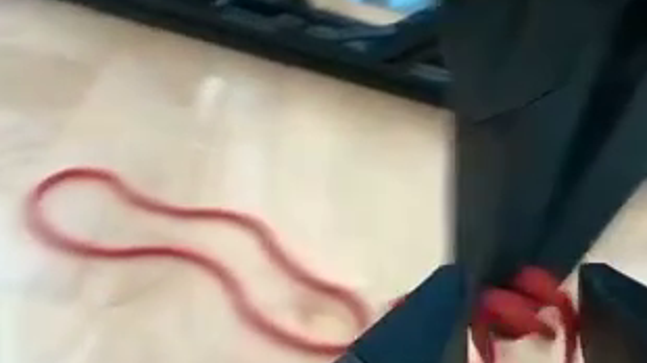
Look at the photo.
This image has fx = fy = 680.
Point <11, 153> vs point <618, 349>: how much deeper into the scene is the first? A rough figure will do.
227 millimetres
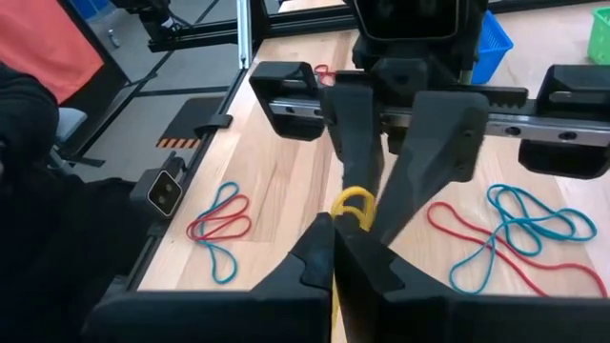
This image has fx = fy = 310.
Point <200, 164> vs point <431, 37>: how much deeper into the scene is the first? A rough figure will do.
279 millimetres
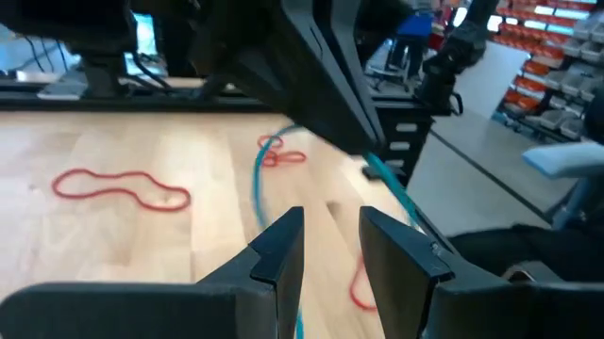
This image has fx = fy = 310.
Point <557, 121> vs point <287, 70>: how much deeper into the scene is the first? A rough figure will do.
2527 millimetres
